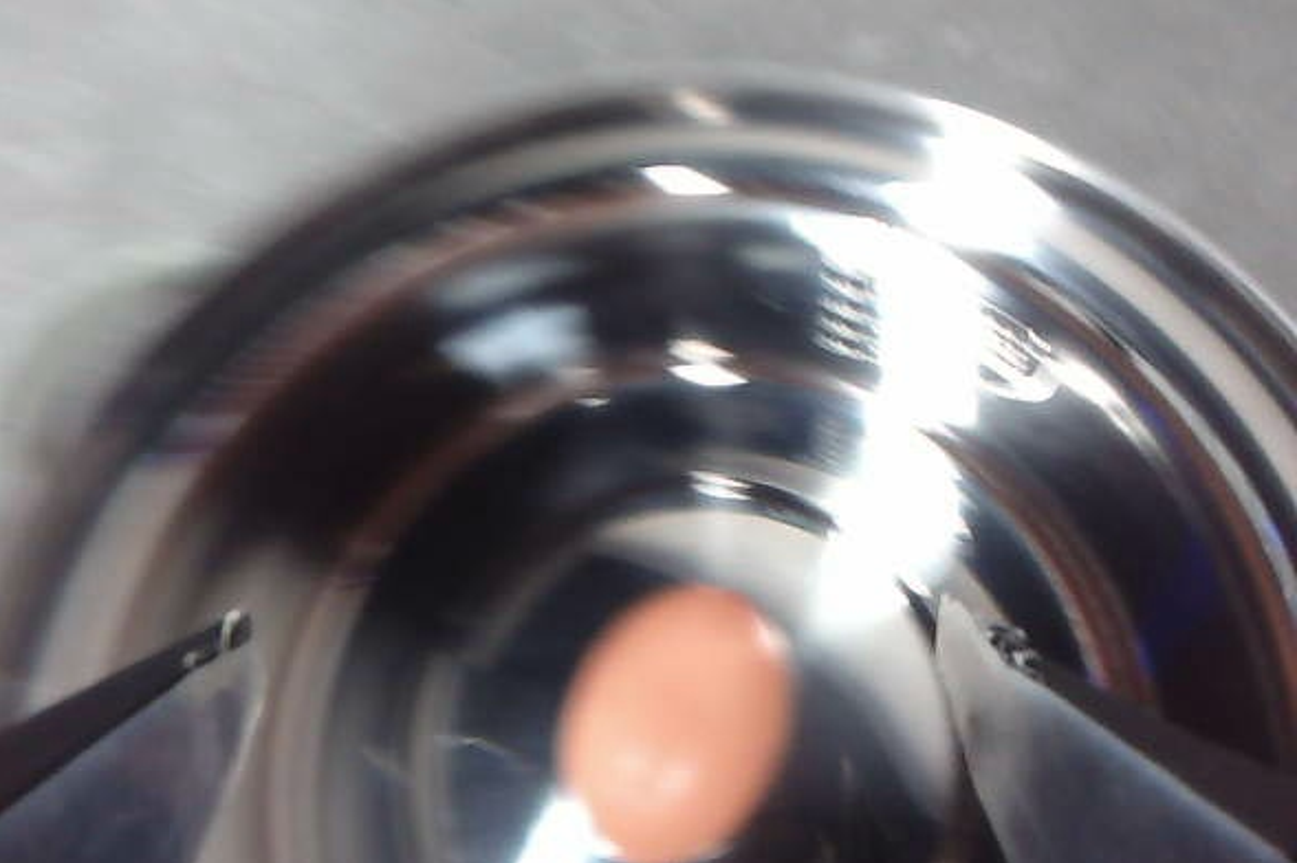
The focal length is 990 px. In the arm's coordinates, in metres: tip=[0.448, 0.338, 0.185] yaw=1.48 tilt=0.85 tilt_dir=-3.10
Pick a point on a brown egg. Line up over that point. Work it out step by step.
Brown egg: at (677, 707)
Where the gripper would land: (656, 743)
Gap right in the picture: about 0.004 m
Gap up in the picture: about 0.006 m
Picture right, in the arm's axes = (cos(yaw), sin(yaw)) = (cos(1.48), sin(1.48)) = (0.091, 0.996)
Picture up, in the arm's axes = (-sin(yaw), cos(yaw)) = (-0.996, 0.091)
Move = gap right * picture right + gap up * picture up = 0.004 * (0.091, 0.996) + 0.006 * (-0.996, 0.091) = (-0.006, 0.005) m
Goal = tip + move = (0.448, 0.338) + (-0.006, 0.005) = (0.442, 0.343) m
Length of the move = sqrt((-0.006)^2 + 0.005^2) = 0.008 m
Lined up before moving (within 0.02 m)? 0.008 < 0.02, so yes
